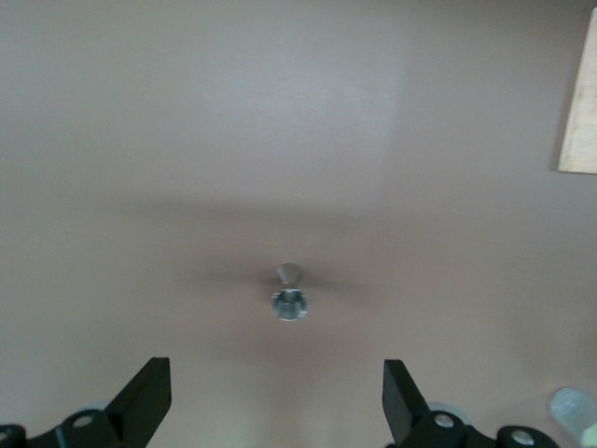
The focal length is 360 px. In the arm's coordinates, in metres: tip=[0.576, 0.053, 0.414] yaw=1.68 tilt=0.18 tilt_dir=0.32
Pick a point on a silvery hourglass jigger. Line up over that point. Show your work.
Silvery hourglass jigger: at (290, 297)
Where the gripper would land: (284, 197)
Gap right in the image: about 0.005 m
Gap up in the image: about -0.121 m
Image right, in the arm's axes = (cos(yaw), sin(yaw)) = (cos(1.68), sin(1.68)) = (-0.109, 0.994)
Image up, in the arm's axes = (-sin(yaw), cos(yaw)) = (-0.994, -0.109)
Move = gap right * image right + gap up * image up = 0.005 * (-0.109, 0.994) + (-0.121) * (-0.994, -0.109) = (0.120, 0.018) m
New position = tip + move = (0.576, 0.053) + (0.120, 0.018) = (0.696, 0.071) m
Distance to move = sqrt(0.120^2 + 0.018^2) = 0.121 m
Lined up to begin with (within 0.02 m)? 0.121 >= 0.02, so no
